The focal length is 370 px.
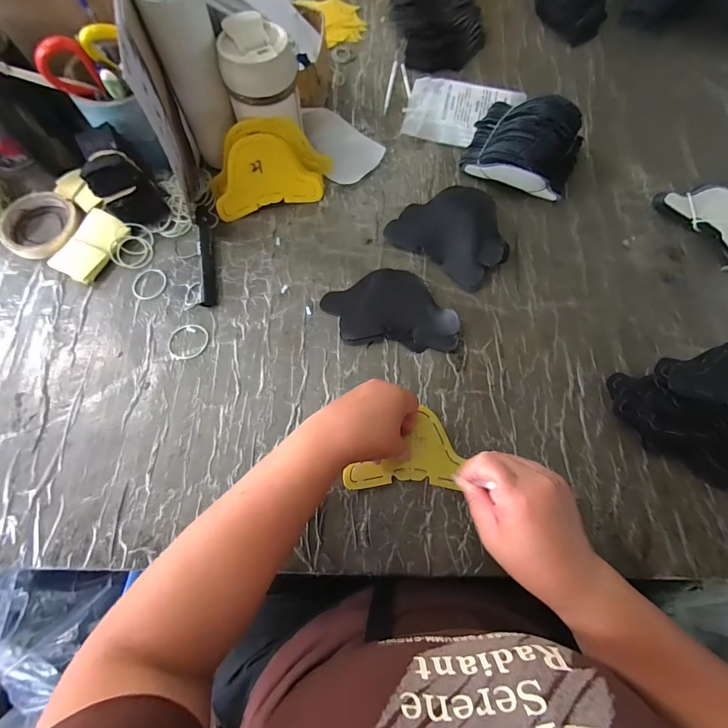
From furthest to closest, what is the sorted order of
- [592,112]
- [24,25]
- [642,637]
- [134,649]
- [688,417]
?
[592,112]
[24,25]
[688,417]
[642,637]
[134,649]

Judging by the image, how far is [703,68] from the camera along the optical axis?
0.60 m

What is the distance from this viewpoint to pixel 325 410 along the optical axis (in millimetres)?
329

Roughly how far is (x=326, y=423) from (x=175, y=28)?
1.364 ft

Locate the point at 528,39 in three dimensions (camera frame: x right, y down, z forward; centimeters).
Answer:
(26.9, -53.1, 61.0)

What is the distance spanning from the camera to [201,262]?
0.47 metres

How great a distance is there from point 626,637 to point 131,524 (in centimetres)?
44.0

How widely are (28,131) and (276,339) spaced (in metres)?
0.40

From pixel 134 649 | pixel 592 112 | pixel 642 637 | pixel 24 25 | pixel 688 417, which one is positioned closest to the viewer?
pixel 134 649

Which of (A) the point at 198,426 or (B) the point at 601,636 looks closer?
(B) the point at 601,636

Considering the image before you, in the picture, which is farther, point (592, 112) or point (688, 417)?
point (592, 112)

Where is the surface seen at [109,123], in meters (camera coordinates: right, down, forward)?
(-0.299, -0.282, 0.438)

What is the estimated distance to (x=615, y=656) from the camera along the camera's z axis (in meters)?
0.27

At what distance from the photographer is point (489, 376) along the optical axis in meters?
0.44

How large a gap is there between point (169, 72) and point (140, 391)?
13.93 inches

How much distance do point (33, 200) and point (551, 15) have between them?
84.0 centimetres

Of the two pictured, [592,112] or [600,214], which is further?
[592,112]

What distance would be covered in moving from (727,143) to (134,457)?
905mm

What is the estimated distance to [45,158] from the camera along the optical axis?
1.602ft

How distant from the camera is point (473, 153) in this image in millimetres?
502

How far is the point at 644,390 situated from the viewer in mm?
392

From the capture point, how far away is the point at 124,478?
39.4cm

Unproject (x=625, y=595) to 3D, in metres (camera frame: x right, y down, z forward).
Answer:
(0.198, 0.175, 0.282)
